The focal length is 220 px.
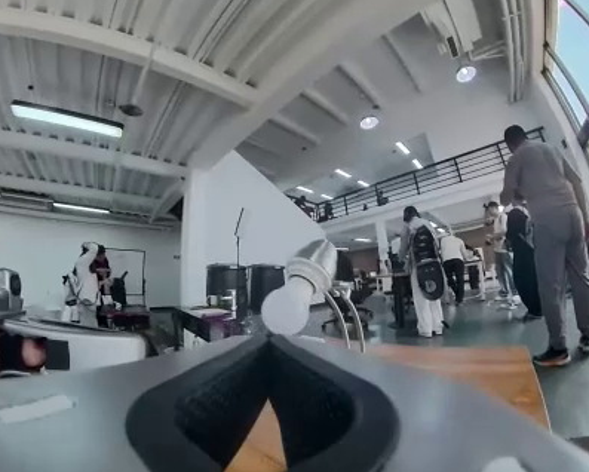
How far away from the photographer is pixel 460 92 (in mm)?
4805

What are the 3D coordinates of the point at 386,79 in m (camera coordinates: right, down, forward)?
(2.683, -4.378, 5.306)

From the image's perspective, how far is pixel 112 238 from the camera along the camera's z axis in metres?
3.78

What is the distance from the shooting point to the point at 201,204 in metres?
2.88

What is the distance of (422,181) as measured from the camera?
591.8 cm

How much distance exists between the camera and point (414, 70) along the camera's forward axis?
4.83m

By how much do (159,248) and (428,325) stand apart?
195.01 inches

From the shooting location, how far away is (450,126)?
521.8 cm

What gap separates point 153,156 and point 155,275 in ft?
8.69

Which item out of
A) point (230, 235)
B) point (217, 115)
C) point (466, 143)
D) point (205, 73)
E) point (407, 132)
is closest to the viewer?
point (205, 73)

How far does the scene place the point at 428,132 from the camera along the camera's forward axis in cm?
567.3

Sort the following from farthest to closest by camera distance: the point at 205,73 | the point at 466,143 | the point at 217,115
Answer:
the point at 466,143 > the point at 217,115 > the point at 205,73

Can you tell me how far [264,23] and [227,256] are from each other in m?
3.05

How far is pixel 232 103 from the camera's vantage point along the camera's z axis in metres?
2.02

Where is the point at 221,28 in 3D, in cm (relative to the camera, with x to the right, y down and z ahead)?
(-50.8, -152.1, 120.8)

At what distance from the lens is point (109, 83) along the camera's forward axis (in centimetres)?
141.6

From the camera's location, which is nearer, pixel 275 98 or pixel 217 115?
pixel 275 98

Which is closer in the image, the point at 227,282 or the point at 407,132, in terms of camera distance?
the point at 227,282

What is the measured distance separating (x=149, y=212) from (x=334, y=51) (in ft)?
15.20

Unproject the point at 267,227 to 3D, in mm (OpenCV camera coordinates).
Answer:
(-520, -158, 4311)

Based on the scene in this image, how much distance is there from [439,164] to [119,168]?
7262mm

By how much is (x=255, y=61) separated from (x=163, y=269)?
4377 mm

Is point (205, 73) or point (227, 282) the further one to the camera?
point (227, 282)
